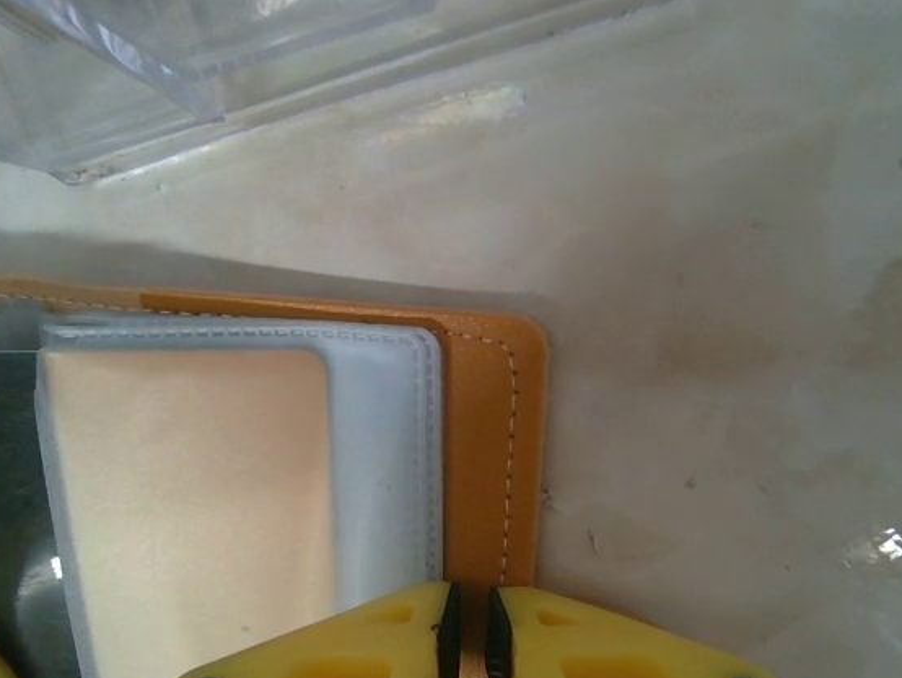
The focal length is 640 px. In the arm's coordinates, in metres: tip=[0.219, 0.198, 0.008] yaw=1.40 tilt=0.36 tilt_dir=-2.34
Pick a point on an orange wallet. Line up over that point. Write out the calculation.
Orange wallet: pixel (484, 445)
Going straight down, the gripper lands at: (480, 612)
Error right in the picture ≈ 0.001 m
Error up in the picture ≈ 0.027 m
Picture right, in the arm's axes = (cos(yaw), sin(yaw)) = (cos(1.40), sin(1.40)) = (0.170, 0.985)
Picture up, in the arm's axes = (-sin(yaw), cos(yaw)) = (-0.985, 0.170)
Move = error right · picture right + error up · picture up = 0.001 · (0.170, 0.985) + 0.027 · (-0.985, 0.170) = (-0.026, 0.006) m
Target = tip + move = (0.219, 0.198) + (-0.026, 0.006) = (0.193, 0.204) m
Distance to move = √((-0.026)² + 0.006²) = 0.027 m
Lined up before the move (within 0.02 m)? 0.027 ≥ 0.02, so no
